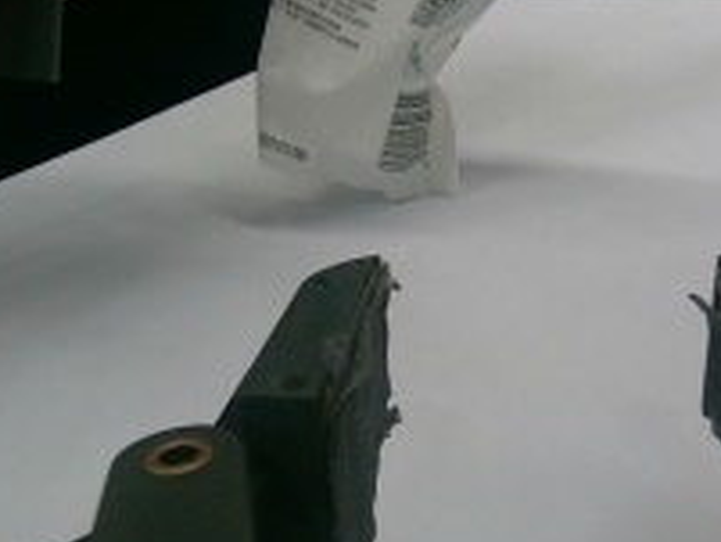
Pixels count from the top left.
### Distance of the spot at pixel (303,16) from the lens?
27.2 centimetres

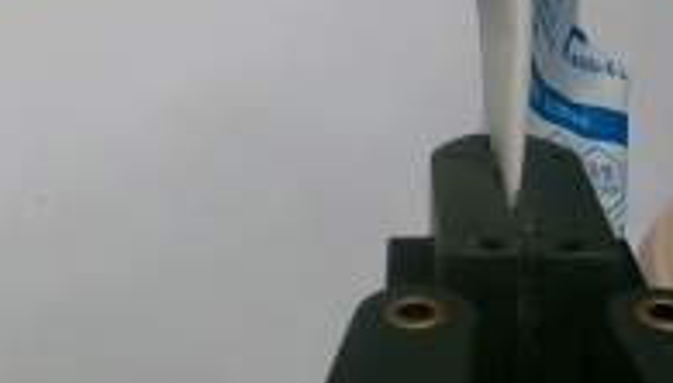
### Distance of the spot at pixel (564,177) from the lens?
10.5 centimetres

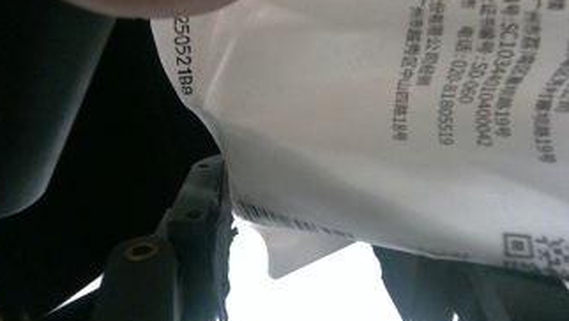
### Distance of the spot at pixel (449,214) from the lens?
6.7 centimetres

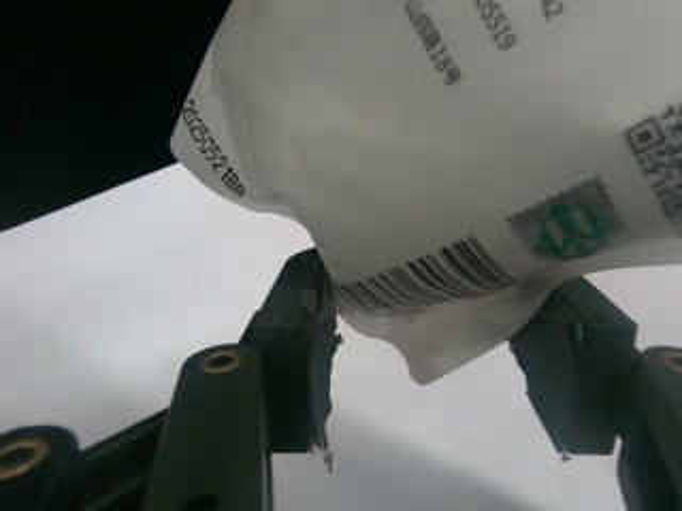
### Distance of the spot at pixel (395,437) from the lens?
15.6 centimetres

